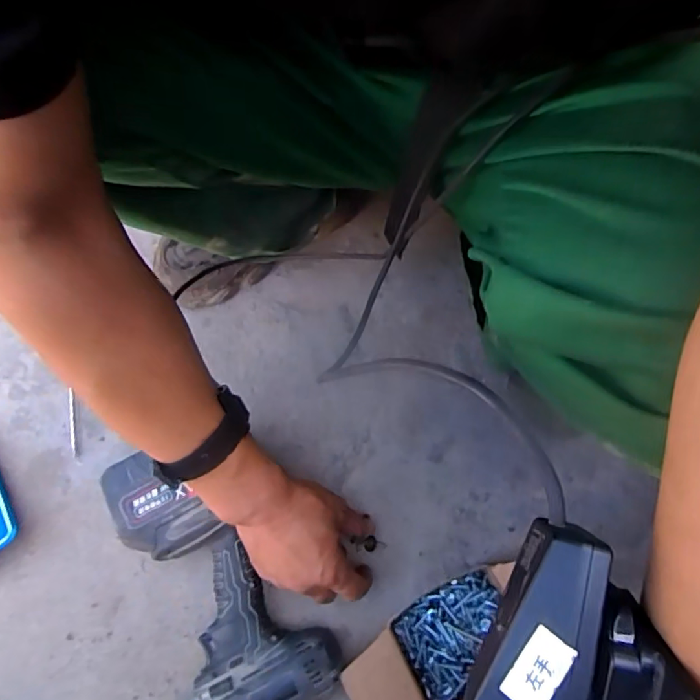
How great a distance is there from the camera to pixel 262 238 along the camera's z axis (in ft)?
1.600

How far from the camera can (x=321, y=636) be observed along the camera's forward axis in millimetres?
417

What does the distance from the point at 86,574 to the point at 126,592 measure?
1.70 inches

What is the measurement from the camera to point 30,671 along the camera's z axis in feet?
1.461

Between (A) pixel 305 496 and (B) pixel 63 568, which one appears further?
(B) pixel 63 568

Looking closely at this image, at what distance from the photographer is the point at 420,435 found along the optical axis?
0.524 m

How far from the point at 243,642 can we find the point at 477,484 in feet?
0.857

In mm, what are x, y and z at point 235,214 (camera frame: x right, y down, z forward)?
(-106, -124, 469)

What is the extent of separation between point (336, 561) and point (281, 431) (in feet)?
0.549

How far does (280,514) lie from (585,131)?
316 mm

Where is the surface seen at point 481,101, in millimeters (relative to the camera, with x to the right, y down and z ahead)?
(82, -154, 321)

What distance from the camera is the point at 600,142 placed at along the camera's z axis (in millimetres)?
223

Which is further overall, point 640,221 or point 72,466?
point 72,466

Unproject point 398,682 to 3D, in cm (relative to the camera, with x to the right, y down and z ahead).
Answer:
(3.9, 26.6, 39.0)

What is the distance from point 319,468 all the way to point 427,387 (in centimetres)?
14.3

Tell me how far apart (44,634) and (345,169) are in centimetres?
49.9

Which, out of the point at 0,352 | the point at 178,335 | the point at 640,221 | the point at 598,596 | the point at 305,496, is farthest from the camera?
the point at 0,352

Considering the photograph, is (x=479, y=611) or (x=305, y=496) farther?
(x=479, y=611)

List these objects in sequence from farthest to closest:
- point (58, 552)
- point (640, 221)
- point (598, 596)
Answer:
1. point (58, 552)
2. point (640, 221)
3. point (598, 596)

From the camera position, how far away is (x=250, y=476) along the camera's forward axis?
35.7cm

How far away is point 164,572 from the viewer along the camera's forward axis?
477 mm

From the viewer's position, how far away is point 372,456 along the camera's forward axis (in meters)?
0.516

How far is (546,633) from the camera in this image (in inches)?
5.60
